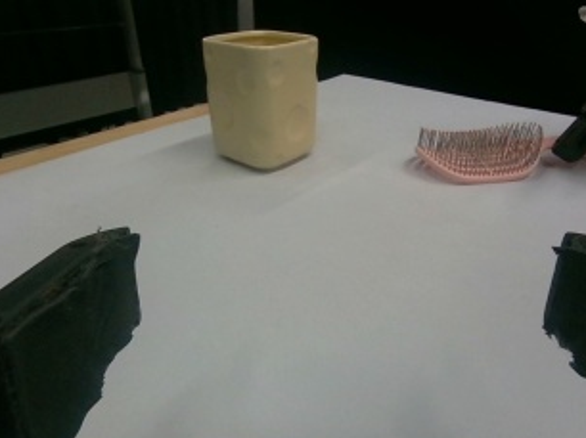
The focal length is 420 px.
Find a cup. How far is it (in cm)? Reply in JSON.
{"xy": [259, 62], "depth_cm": 33.0}
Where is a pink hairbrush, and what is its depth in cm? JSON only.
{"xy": [487, 155], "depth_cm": 39.1}
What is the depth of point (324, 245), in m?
0.291
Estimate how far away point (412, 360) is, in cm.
20.8
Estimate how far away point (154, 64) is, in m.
2.051
